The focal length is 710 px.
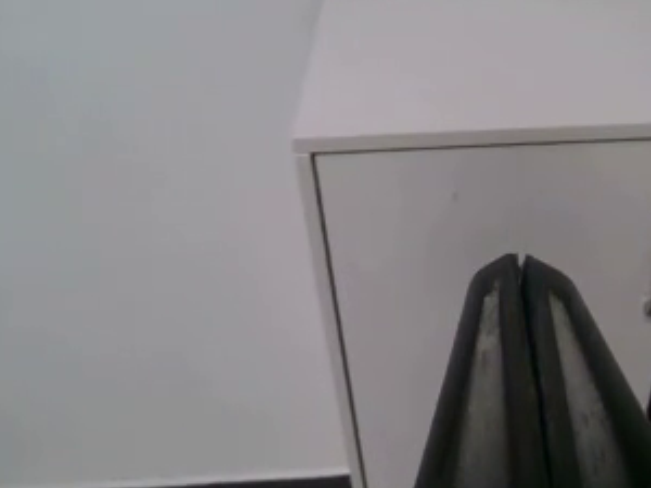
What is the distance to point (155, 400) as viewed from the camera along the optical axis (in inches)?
39.37

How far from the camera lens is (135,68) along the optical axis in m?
0.734

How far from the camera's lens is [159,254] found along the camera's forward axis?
0.856 m

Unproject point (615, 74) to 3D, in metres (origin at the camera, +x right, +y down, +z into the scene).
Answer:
(0.196, -0.116, 0.467)

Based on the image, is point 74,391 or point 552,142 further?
point 74,391

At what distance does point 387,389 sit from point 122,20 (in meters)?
0.418

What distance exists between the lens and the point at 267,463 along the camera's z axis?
106.7 cm

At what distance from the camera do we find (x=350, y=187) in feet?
1.449

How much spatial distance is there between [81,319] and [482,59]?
61.9 cm

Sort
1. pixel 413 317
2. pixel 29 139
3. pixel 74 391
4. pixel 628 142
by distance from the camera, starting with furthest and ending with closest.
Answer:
pixel 74 391 → pixel 29 139 → pixel 413 317 → pixel 628 142

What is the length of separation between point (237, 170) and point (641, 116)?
1.514 ft

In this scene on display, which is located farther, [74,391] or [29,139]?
[74,391]

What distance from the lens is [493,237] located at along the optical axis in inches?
18.16

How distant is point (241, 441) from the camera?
104.1 centimetres

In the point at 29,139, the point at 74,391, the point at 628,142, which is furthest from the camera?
the point at 74,391

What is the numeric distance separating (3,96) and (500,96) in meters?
0.516

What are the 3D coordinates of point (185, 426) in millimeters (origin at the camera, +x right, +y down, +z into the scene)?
(-190, 256, 1027)

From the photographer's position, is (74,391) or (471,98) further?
(74,391)

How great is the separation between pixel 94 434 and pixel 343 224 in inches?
28.72

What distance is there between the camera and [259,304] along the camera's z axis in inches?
34.95

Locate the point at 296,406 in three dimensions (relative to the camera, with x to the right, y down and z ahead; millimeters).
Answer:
(-37, 225, 991)

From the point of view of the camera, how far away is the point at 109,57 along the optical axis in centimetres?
73.1

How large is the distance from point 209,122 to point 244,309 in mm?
241
